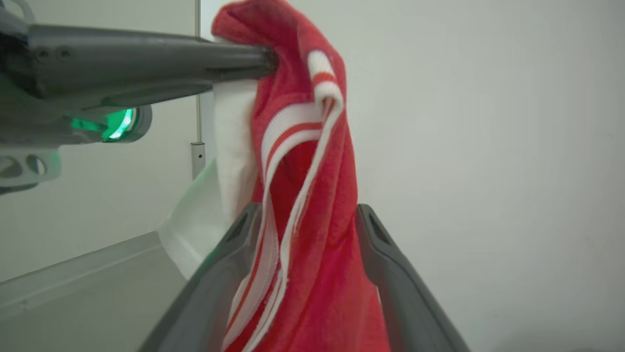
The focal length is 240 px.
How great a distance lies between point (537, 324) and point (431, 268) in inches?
9.02

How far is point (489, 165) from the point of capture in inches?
18.08

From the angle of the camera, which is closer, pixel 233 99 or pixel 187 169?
pixel 233 99

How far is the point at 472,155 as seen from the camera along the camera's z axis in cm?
47.4

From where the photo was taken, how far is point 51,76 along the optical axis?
69 mm

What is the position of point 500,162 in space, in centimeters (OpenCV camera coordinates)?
(36.4, -6.1, 44.7)

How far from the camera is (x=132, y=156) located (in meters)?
0.680

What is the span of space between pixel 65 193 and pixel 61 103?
0.701 m

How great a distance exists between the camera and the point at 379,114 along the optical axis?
0.576m

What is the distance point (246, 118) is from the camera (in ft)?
0.339

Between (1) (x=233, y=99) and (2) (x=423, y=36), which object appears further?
(2) (x=423, y=36)

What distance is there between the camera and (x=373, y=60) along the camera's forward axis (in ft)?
1.815

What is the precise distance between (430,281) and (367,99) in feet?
1.580

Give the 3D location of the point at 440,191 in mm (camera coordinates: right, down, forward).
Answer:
(289, -6, 531)

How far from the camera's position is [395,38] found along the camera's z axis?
51.1cm

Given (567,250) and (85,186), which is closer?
(567,250)

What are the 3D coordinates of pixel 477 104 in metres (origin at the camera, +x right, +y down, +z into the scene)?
(0.320, -0.173, 0.447)

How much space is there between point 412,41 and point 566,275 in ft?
1.804

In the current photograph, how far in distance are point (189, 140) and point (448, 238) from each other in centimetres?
81.2

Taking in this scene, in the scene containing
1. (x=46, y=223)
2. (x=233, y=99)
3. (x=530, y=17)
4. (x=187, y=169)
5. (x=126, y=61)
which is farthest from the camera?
(x=187, y=169)

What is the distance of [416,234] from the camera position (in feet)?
1.930

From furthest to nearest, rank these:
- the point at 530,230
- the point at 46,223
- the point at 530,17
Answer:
the point at 46,223, the point at 530,230, the point at 530,17

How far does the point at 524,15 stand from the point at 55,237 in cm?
107.6
